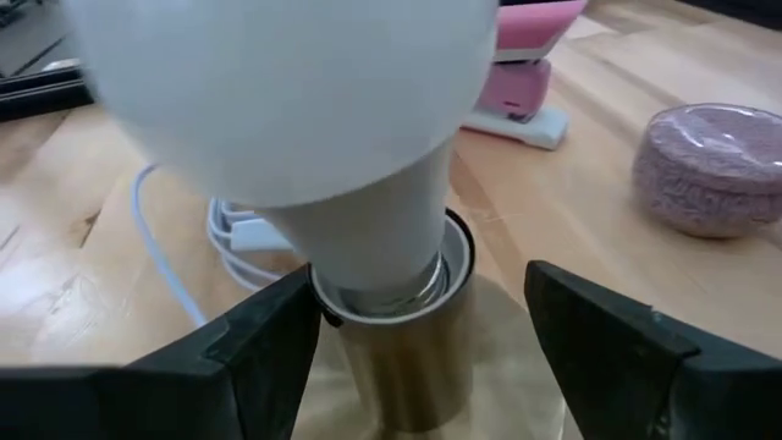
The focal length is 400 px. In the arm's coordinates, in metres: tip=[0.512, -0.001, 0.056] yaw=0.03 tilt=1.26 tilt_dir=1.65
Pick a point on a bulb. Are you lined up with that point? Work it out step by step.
Bulb: at (307, 122)
Spot straight below the gripper: (440, 382)
Offset right in the picture ≈ -0.012 m
Offset up in the picture ≈ -0.030 m (measured parallel to the ground, though from here the point appears above the landing spot)
Picture right, in the arm's axes = (cos(yaw), sin(yaw)) = (cos(0.03), sin(0.03)) = (1.000, 0.030)
Picture up, in the arm's axes = (-sin(yaw), cos(yaw)) = (-0.030, 1.000)
Move = offset right · picture right + offset up · picture up = -0.012 · (1.000, 0.030) + (-0.030) · (-0.030, 1.000) = (-0.011, -0.030) m
New position = tip + move = (0.512, -0.001) + (-0.011, -0.030) = (0.501, -0.031) m
Length of the move = √((-0.011)² + (-0.030)²) = 0.032 m
Lined up (within 0.02 m)? 0.032 ≥ 0.02, so no
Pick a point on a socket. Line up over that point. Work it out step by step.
Socket: at (409, 348)
Spot straight below the gripper: (440, 382)
Offset right in the picture ≈ -0.006 m
Offset up in the picture ≈ -0.020 m (measured parallel to the ground, though from here the point appears above the landing spot)
Picture right, in the arm's axes = (cos(yaw), sin(yaw)) = (cos(0.03), sin(0.03)) = (1.000, 0.030)
Picture up, in the arm's axes = (-sin(yaw), cos(yaw)) = (-0.030, 1.000)
Move = offset right · picture right + offset up · picture up = -0.006 · (1.000, 0.030) + (-0.020) · (-0.030, 1.000) = (-0.005, -0.020) m
New position = tip + move = (0.512, -0.001) + (-0.005, -0.020) = (0.507, -0.021) m
Length of the move = √((-0.005)² + (-0.020)²) = 0.021 m
Lined up before the move (within 0.02 m)? 0.021 ≥ 0.02, so no
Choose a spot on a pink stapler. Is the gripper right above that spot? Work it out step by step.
Pink stapler: at (519, 86)
Spot straight below the gripper: (440, 382)
Offset right in the picture ≈ 0.060 m
Offset up in the picture ≈ 0.143 m
Picture right, in the arm's axes = (cos(yaw), sin(yaw)) = (cos(0.03), sin(0.03)) = (1.000, 0.030)
Picture up, in the arm's axes = (-sin(yaw), cos(yaw)) = (-0.030, 1.000)
Move = offset right · picture right + offset up · picture up = 0.060 · (1.000, 0.030) + 0.143 · (-0.030, 1.000) = (0.056, 0.145) m
New position = tip + move = (0.512, -0.001) + (0.056, 0.145) = (0.568, 0.144) m
Length of the move = √(0.056² + 0.145²) = 0.155 m
Lined up (within 0.02 m)? 0.155 ≥ 0.02, so no
